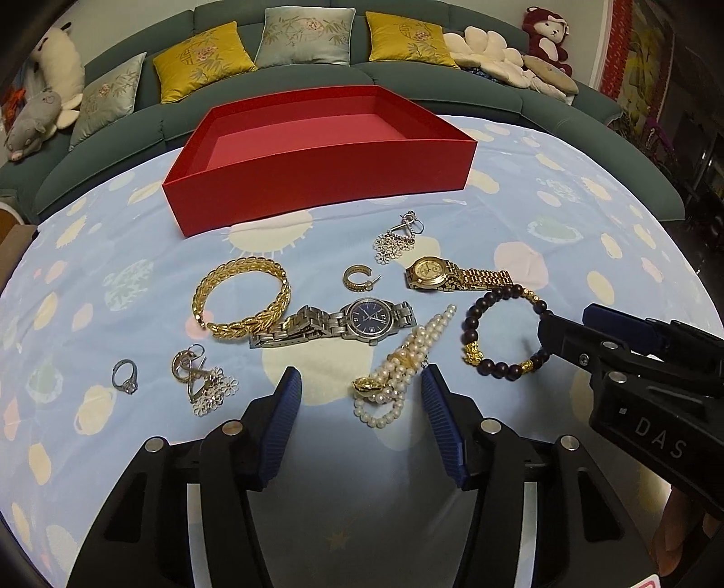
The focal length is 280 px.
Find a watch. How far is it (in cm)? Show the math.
Pixel: (368, 319)
Edge pixels: (277, 323), (415, 320)
Span in the image = √((415 − 277)² + (323 − 320)²) = 138 px
Physical span ≈ 7.0 cm
Distance = focal length × physical span / span in the image = 280 × 7.0 / 138 = 14.2 cm
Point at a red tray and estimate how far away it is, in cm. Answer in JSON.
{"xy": [378, 158], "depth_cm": 18.0}
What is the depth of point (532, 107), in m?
0.813
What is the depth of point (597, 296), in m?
0.162
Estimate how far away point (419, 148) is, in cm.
18.2
